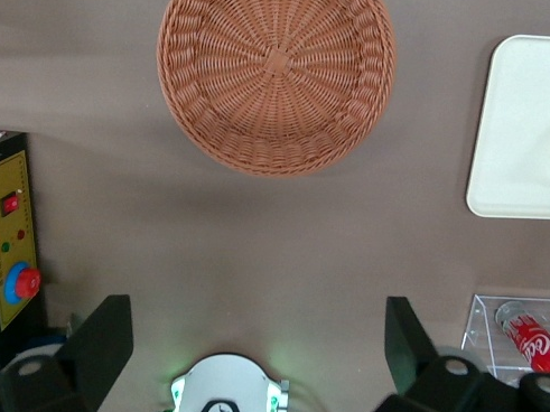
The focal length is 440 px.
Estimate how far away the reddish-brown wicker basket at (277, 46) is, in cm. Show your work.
Actual size: about 28.8 cm
Opposite edges: (158, 55), (394, 55)
Apparent size = 394 - 158 = 236 px
Depth = focal length * actual size / apparent size = 440 * 28.8 / 236 = 53.7 cm
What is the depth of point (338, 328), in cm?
72.2
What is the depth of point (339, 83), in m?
0.584
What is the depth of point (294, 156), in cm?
59.3
